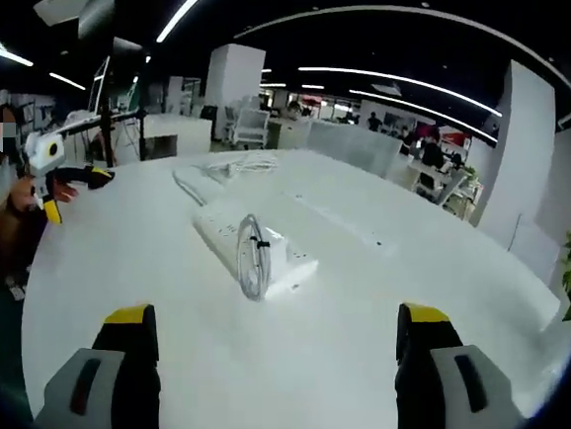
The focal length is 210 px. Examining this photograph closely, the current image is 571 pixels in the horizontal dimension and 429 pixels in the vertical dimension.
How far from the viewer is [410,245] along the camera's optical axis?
400mm

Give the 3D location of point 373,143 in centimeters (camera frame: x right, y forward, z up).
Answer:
(49.2, 103.9, 39.2)

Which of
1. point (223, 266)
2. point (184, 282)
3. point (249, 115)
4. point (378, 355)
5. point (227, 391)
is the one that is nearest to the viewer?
point (227, 391)

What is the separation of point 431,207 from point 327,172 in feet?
1.50

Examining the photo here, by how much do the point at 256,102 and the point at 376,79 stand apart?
2.94m

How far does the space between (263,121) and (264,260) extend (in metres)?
3.21

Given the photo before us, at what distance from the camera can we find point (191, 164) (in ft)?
2.06

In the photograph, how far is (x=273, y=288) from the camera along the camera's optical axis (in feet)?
0.77

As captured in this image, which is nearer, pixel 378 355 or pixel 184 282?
pixel 378 355

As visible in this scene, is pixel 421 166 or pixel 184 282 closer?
pixel 184 282

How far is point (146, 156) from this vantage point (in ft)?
5.85

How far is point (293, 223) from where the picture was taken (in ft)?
1.32

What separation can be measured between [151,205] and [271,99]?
5.55m

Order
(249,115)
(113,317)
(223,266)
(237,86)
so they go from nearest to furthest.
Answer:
(113,317) < (223,266) < (249,115) < (237,86)

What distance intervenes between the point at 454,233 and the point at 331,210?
1.488 feet

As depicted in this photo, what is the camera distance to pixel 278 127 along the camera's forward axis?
3.07 m

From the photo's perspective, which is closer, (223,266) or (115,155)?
(223,266)

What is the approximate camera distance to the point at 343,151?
1.25m

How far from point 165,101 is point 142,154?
154.94 inches

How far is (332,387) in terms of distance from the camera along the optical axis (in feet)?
0.47

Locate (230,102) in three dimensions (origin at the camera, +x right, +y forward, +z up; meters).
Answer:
(-1.205, 4.078, 2.520)

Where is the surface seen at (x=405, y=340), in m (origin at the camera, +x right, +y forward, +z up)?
(0.056, 0.071, -0.057)

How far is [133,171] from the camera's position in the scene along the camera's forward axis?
1.705 ft
